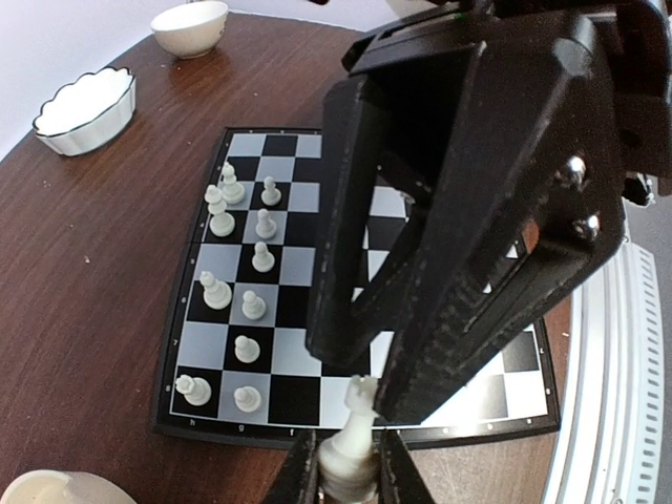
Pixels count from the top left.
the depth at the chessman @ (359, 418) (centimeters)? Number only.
8.1
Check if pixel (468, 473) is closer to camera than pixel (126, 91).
Yes
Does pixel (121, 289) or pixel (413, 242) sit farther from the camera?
pixel (121, 289)
